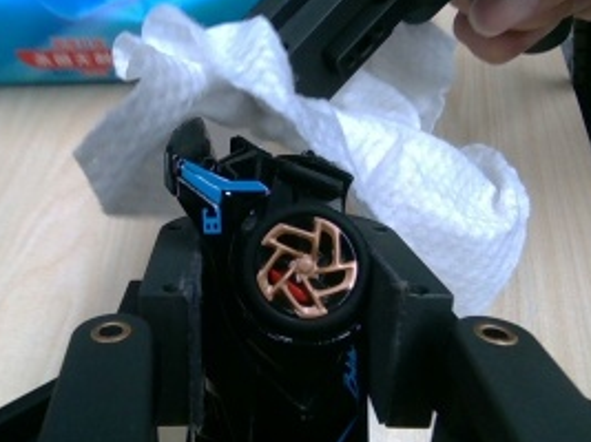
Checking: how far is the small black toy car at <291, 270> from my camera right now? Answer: Approx. 8.1 centimeters
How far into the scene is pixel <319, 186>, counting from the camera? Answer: Approx. 8.7 centimeters
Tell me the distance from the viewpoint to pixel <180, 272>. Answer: Approx. 7.9 centimeters
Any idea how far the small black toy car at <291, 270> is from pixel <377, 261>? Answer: Approx. 1.5 centimeters
